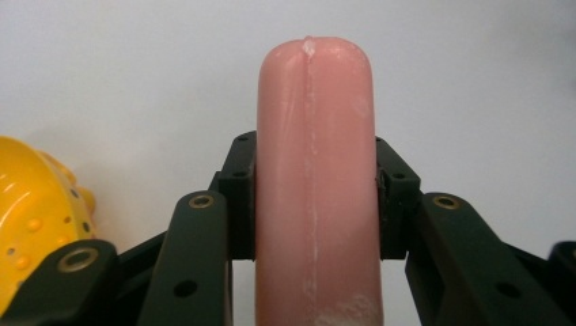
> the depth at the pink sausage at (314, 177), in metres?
It's about 0.077 m away.
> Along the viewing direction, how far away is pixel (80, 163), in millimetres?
Approximately 216 mm.
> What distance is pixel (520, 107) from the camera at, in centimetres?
Roughly 25.3 cm from the viewpoint.
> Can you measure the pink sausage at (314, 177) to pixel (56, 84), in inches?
approx 10.5 in
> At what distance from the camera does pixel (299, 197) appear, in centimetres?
Roughly 7.6 cm from the viewpoint.
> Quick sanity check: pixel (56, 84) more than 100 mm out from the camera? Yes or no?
yes
